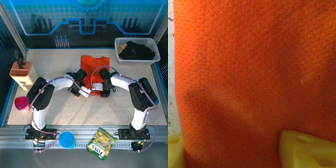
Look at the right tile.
- fingertip-to-orange t-shirt at (275, 43) lateral offset: Right: 14 mm
- Up/down to aim the fingers at the orange t-shirt at (275, 43) (camera frame): Up
